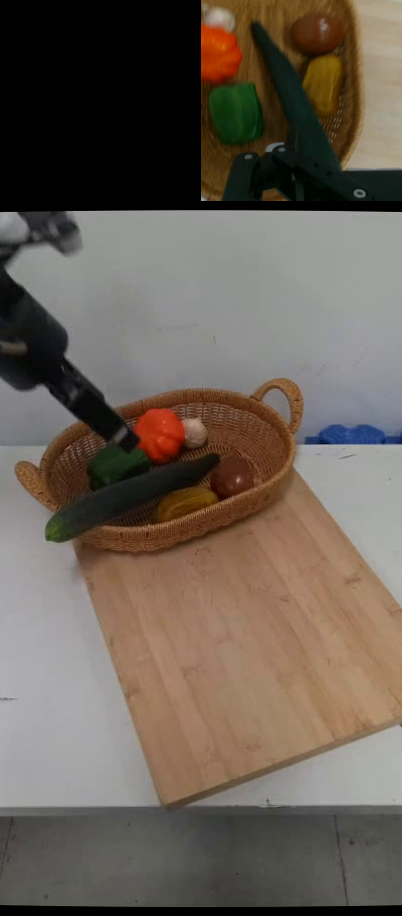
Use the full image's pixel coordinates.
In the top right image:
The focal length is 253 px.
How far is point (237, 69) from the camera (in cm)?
38.2
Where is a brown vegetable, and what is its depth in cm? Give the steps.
Pixel: (317, 33)
Opposite edges: (291, 35), (345, 32)
Span in pixels = √((345 - 291)² + (35 - 32)²) = 54 px
Actual span ≈ 8.1 cm
Distance = focal length · actual span / span in pixels = 253 · 8.1 / 54 = 37.9 cm
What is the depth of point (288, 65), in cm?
36.1
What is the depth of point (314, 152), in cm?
28.7
